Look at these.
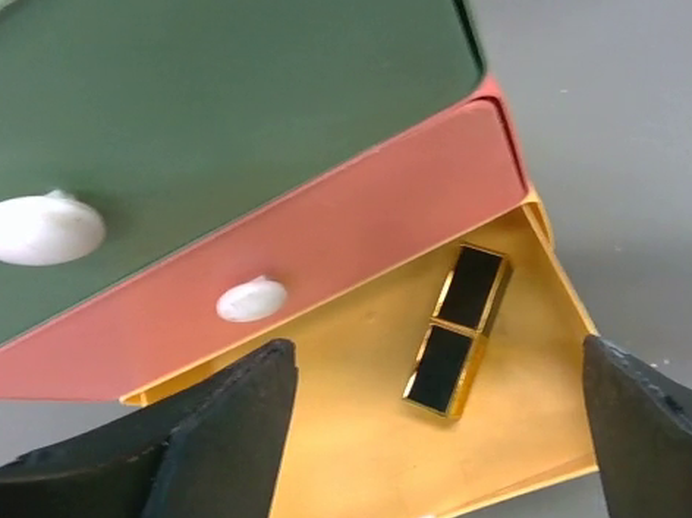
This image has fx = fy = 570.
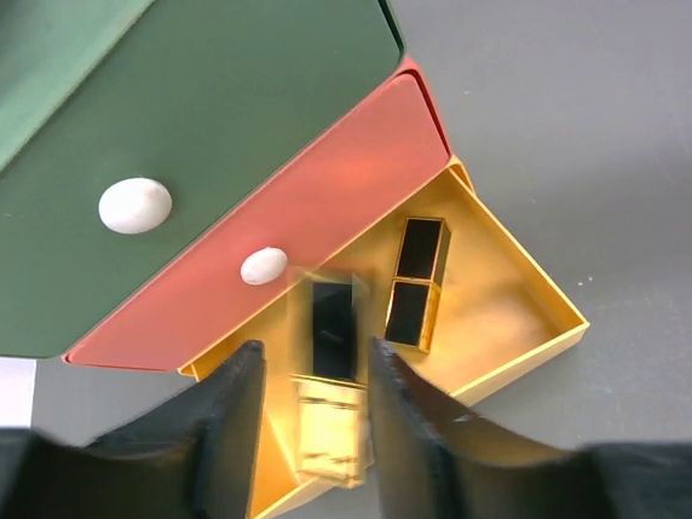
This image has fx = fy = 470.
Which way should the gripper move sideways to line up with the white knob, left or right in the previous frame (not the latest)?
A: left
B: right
A
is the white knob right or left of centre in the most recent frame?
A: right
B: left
B
